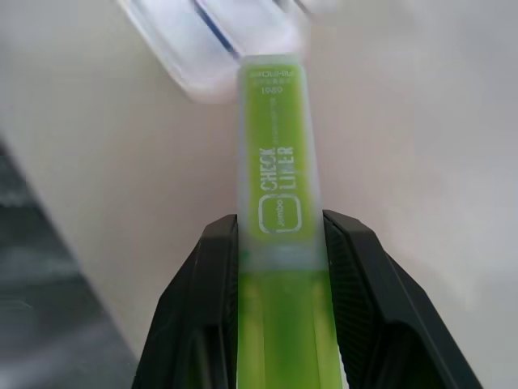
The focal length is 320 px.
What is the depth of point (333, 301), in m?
0.08
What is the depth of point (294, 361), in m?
0.07
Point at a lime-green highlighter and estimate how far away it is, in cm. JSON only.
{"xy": [286, 332], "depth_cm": 7.7}
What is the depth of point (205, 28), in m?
0.19
